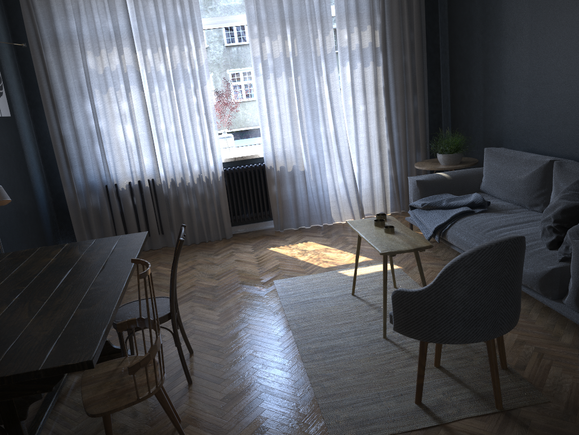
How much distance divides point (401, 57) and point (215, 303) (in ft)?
10.5

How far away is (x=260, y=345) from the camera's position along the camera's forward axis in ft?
10.0

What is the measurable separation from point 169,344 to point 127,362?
95 centimetres

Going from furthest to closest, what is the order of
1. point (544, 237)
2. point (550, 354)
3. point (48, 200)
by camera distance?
point (48, 200), point (544, 237), point (550, 354)

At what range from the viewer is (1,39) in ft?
14.8

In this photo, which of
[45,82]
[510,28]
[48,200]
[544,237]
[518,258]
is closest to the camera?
[518,258]

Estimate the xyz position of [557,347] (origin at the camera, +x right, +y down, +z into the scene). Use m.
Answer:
(1.42, 0.65, 2.66)

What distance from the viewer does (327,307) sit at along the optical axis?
345 cm

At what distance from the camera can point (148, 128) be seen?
4.97 meters

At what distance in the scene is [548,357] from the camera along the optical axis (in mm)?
2578

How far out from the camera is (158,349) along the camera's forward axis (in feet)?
6.69

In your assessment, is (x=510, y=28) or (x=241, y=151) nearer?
(x=510, y=28)

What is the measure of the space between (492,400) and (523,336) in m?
0.66

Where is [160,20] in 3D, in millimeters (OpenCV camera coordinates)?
(-1218, -1927, 4725)

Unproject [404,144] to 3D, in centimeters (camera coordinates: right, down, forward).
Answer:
(124, -87, 540)

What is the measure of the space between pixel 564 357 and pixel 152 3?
14.5ft

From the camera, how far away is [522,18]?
399 cm

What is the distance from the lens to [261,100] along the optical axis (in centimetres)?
508

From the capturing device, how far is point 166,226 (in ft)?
17.2

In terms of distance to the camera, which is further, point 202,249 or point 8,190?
point 202,249

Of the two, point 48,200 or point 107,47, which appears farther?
point 48,200

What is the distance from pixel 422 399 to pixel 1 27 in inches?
186

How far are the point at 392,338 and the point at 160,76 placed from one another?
3.39m
